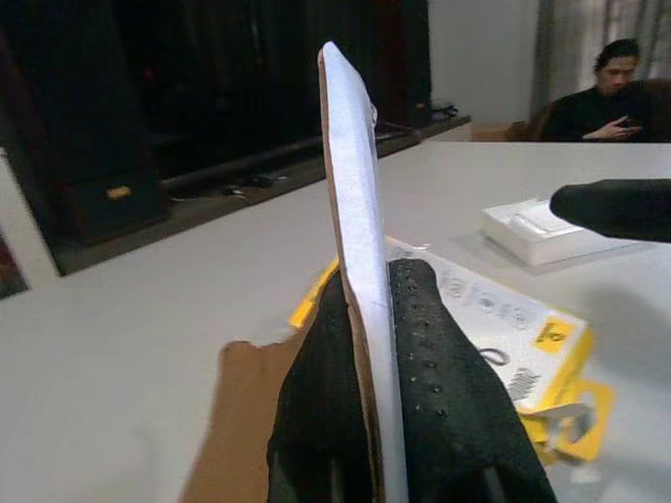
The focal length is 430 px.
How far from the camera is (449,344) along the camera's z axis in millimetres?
65

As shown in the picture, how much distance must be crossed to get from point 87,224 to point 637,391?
107.6 centimetres

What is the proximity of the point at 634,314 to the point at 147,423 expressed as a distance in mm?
380

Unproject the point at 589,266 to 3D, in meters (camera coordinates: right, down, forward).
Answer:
(0.247, 0.016, 0.407)

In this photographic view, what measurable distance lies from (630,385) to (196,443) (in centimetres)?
28.2

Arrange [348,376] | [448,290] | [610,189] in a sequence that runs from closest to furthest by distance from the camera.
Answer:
[348,376], [610,189], [448,290]

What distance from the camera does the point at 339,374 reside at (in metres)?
0.062

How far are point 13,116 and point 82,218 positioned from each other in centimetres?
26.8

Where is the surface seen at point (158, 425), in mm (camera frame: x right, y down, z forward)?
(-124, 123, 293)

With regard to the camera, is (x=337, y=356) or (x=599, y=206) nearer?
(x=337, y=356)

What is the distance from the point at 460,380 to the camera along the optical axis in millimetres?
61

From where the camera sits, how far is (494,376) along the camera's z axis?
0.210 feet

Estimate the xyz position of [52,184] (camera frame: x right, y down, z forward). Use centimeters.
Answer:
(-65.5, -15.1, 96.7)

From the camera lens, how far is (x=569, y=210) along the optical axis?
0.763 feet

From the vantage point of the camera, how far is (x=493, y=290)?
0.272 meters

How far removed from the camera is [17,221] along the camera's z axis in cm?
86.6

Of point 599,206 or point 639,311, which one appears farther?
point 639,311

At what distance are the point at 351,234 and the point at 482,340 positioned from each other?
215 mm

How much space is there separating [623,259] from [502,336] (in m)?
0.244

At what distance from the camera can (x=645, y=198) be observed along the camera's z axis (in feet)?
0.635

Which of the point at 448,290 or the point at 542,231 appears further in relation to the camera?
the point at 542,231

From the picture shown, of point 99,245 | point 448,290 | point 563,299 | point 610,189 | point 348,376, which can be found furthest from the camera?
point 99,245

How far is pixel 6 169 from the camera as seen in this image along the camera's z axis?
2.740 ft
